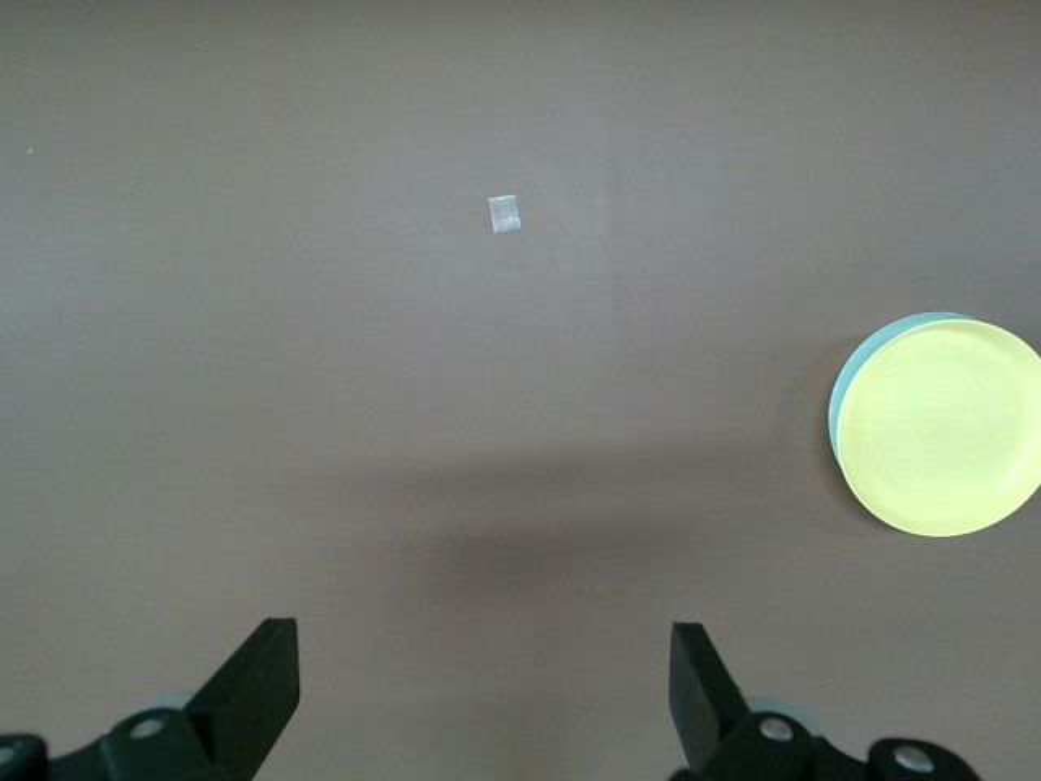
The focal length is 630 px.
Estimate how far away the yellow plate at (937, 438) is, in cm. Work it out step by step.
Physical span ≈ 18.9 cm
Opposite edges: (938, 322), (938, 536)
Span in the image = 536 − 322 = 214 px
Depth = focal length × physical span / span in the image = 630 × 18.9 / 214 = 55.6 cm
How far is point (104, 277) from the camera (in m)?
0.56
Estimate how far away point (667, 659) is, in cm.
59.1
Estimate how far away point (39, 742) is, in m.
0.10
